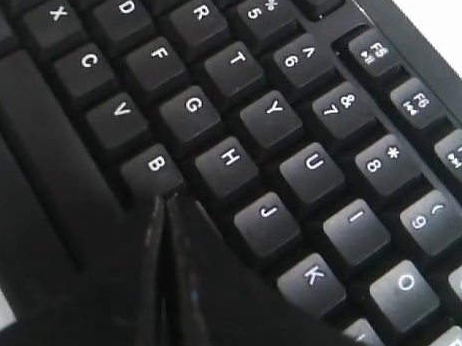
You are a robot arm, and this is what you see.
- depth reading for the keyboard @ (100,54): 14.9 cm
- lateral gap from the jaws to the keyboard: left by 1.9 cm
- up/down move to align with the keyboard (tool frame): up by 4.0 cm
